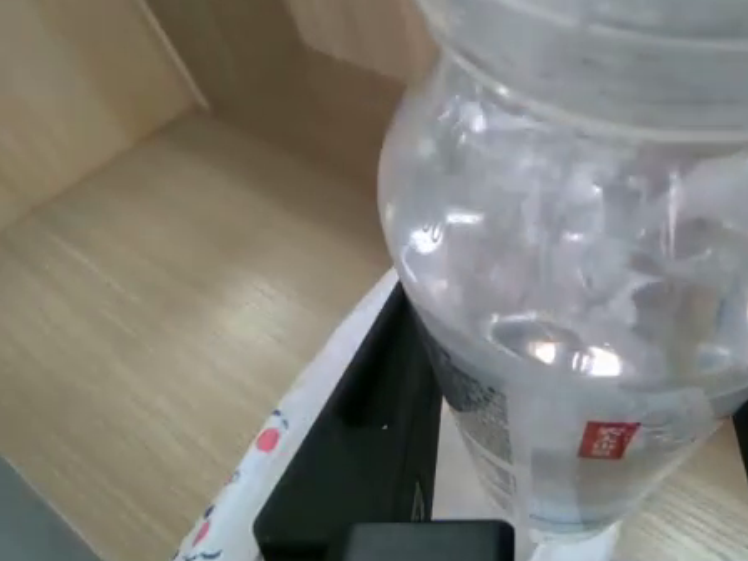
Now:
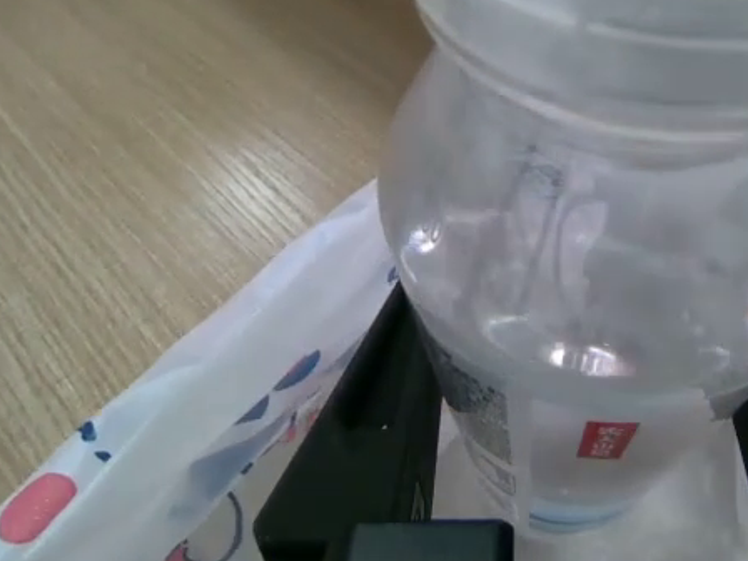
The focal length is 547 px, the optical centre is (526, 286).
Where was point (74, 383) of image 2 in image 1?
[203, 432]
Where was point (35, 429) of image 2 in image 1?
[188, 461]
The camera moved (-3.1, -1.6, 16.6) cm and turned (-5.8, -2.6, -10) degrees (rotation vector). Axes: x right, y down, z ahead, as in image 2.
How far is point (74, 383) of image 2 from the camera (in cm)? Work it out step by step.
Same point in image 1: (203, 432)
Lens distortion: small
With the camera's turn undone = (203, 432) rotated by (5.8, 2.6, 10) degrees = (226, 318)
Parallax in x = 226 − 74 = 152 px
Pixels from centre = 226 − 526 = -300 px
Depth = (focal length × move right − pixels from centre × move ahead) ÷ parallax = (547 × (-3.1) − (-300) × 16.6) ÷ 152 = (-1695.7 − (-4980)) ÷ 152 = 3284.3 ÷ 152 = 21.6 cm
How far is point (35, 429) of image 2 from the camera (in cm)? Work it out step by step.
Same point in image 1: (188, 461)
Lens distortion: small
With the camera's turn undone = (188, 461) rotated by (5.8, 2.6, 10) degrees = (209, 342)
Parallax in x = 209 − 35 = 174 px
Pixels from centre = 209 − 526 = -317 px
Depth = (focal length × move right − pixels from centre × move ahead) ÷ parallax = (547 × (-3.1) − (-317) × 16.6) ÷ 174 = (-1695.7 − (-5262.2)) ÷ 174 = 3566.5 ÷ 174 = 20.5 cm
